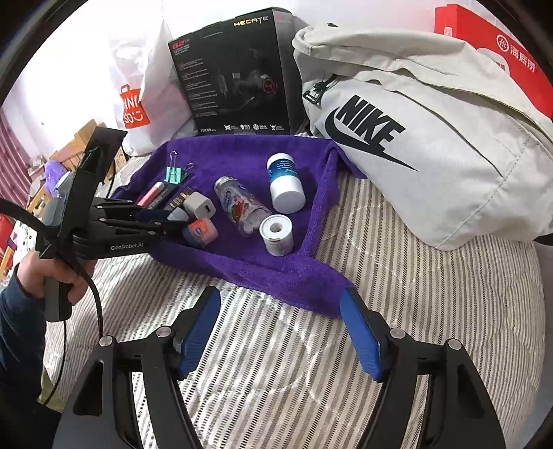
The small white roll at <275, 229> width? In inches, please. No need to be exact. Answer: 1 in
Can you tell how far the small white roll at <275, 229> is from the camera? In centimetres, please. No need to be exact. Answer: 20 cm
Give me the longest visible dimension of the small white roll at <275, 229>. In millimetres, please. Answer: 40 mm
